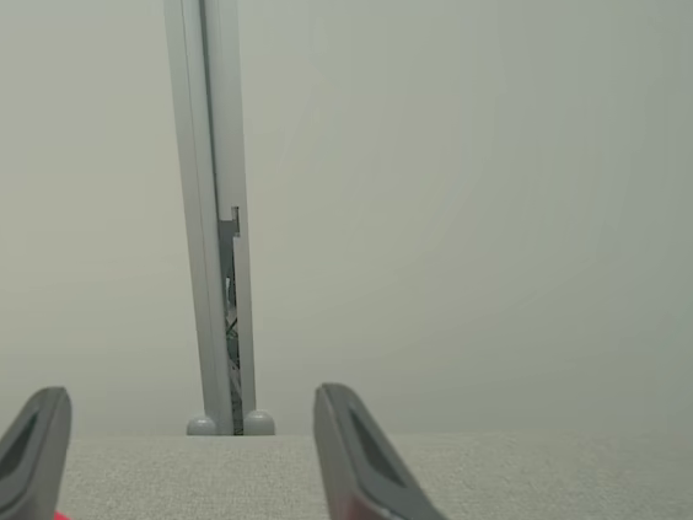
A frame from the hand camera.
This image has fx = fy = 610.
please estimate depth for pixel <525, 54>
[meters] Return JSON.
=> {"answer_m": 0.688}
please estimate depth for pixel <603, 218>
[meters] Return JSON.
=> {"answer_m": 0.732}
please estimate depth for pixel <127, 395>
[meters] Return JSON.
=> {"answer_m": 0.710}
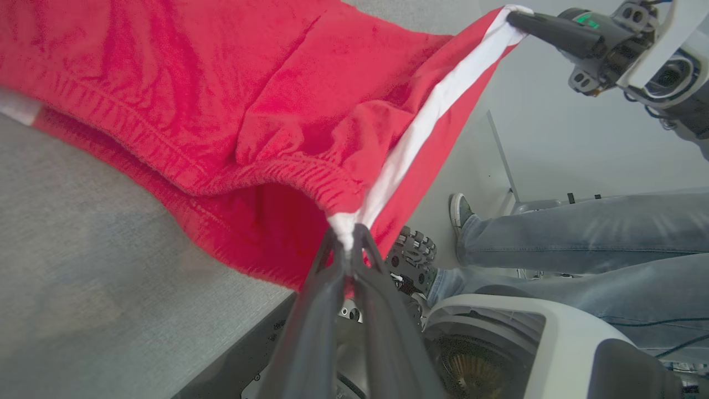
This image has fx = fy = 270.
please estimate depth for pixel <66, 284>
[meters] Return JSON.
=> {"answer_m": 0.129}
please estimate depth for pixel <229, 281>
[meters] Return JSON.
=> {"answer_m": 0.192}
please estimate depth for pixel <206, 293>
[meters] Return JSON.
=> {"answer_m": 0.181}
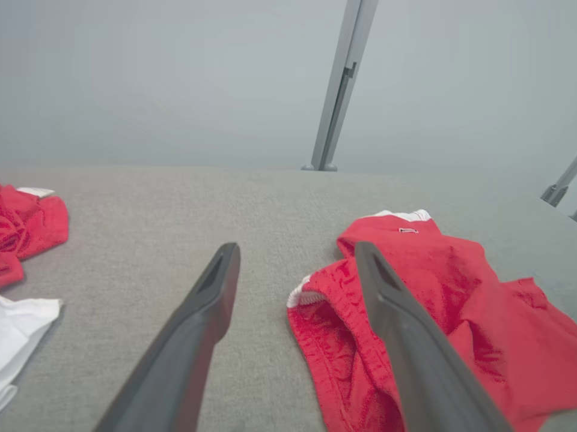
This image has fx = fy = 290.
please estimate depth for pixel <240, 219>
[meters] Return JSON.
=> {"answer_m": 0.347}
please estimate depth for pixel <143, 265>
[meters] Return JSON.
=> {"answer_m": 0.272}
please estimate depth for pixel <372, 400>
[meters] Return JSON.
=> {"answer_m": 0.195}
